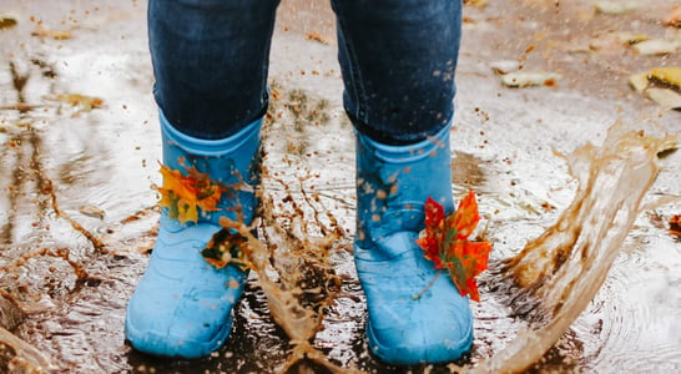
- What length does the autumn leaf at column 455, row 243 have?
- 0.12 m
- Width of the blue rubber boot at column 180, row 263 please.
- 0.10 m
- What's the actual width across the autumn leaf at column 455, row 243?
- 0.07 m
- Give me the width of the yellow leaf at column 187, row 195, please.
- 0.07 m
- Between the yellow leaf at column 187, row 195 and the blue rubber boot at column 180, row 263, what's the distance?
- 0.08 m
